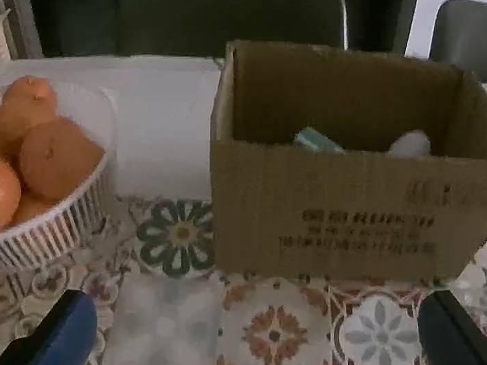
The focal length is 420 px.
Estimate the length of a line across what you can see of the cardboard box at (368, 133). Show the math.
Physical size: about 20.3 cm
Edge pixels: (361, 277), (373, 53)
Apparent size = sqrt((373 - 361)^2 + (277 - 53)^2) = 224 px
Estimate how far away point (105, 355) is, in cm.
31.2
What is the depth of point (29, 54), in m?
1.539
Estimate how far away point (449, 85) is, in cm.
37.6
